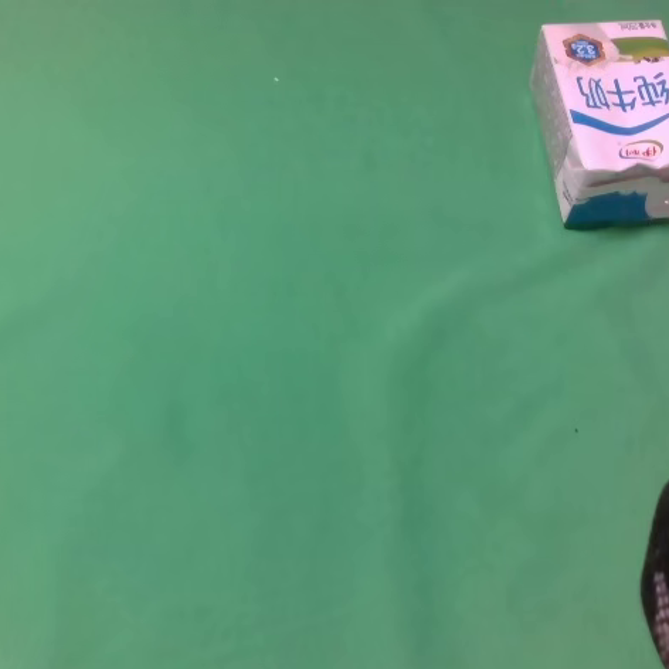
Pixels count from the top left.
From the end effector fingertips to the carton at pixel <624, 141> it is 0.351 meters.
